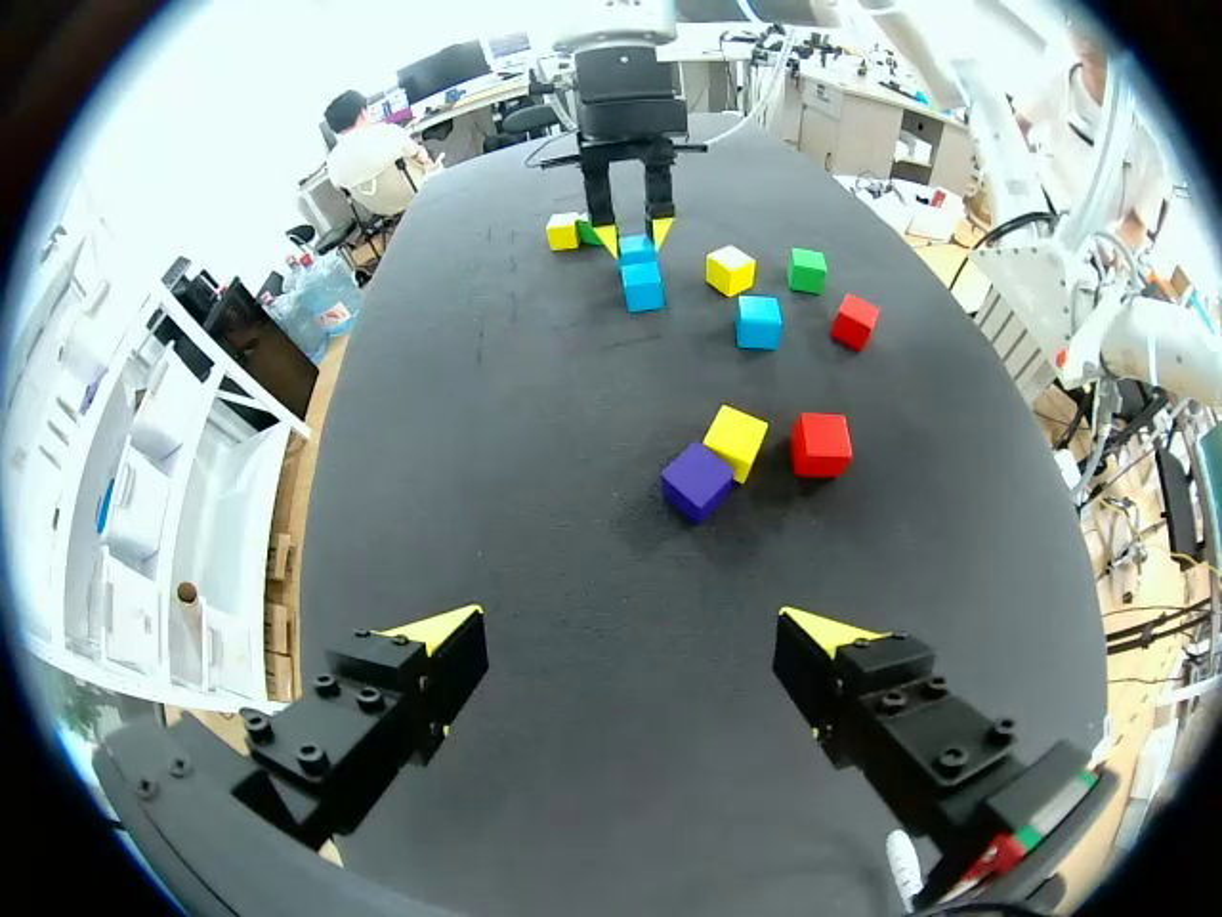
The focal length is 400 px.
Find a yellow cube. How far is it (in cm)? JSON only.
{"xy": [736, 434], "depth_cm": 22.6}
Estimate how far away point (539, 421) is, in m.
0.28
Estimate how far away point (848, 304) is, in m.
0.27
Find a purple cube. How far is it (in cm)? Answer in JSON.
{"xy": [697, 478], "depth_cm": 21.8}
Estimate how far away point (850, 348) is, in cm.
28.3
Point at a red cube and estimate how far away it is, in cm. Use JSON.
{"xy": [821, 444], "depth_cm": 21.8}
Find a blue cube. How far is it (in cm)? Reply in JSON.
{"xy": [760, 323], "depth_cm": 26.7}
